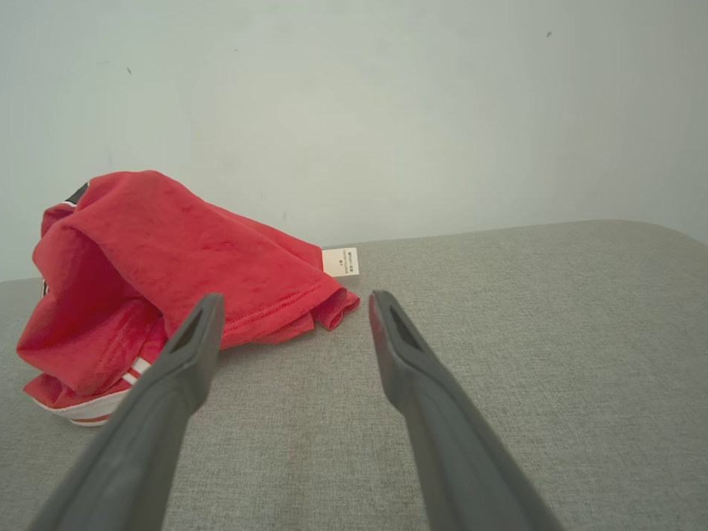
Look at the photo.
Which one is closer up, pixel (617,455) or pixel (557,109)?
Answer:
pixel (617,455)
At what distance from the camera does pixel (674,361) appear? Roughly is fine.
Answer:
0.24 meters
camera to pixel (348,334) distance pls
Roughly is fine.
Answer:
0.27 meters
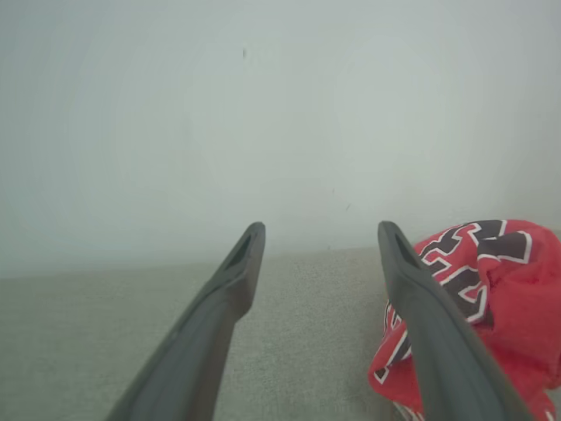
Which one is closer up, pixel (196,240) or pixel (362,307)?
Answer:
pixel (362,307)
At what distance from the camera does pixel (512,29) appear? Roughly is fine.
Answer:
0.44 meters
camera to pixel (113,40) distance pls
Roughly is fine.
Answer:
0.39 meters
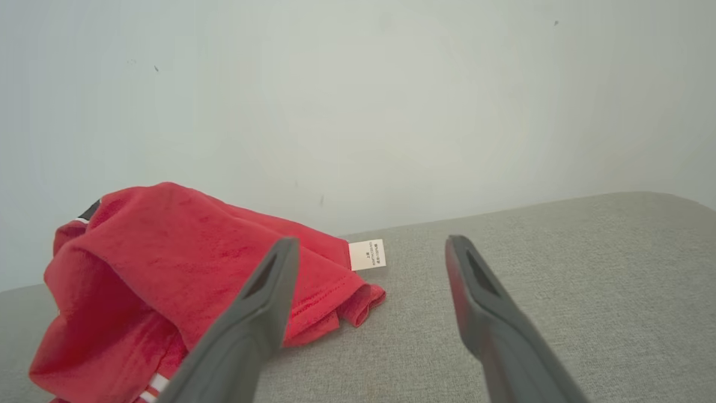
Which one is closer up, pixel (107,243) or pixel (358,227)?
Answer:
pixel (107,243)
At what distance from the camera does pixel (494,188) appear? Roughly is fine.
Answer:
0.59 meters
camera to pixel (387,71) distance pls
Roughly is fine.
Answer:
0.55 meters
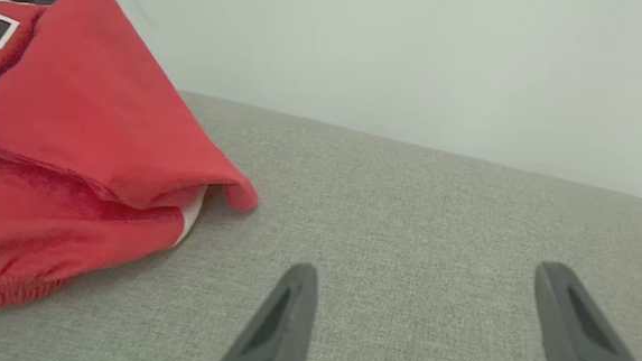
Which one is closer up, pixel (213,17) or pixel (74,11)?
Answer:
pixel (74,11)
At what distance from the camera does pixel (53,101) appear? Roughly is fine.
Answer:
0.26 meters
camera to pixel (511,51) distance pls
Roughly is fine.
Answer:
0.57 meters
